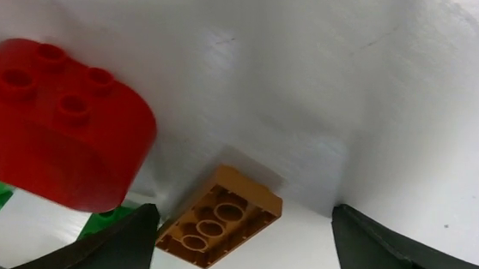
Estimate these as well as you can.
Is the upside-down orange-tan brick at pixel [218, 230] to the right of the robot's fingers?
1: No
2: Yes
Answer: 1
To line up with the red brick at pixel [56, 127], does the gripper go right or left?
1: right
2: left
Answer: 2
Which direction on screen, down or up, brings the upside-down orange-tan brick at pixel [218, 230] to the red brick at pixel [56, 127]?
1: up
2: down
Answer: 1
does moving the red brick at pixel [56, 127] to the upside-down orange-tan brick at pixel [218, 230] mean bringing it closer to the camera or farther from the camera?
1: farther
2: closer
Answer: 1
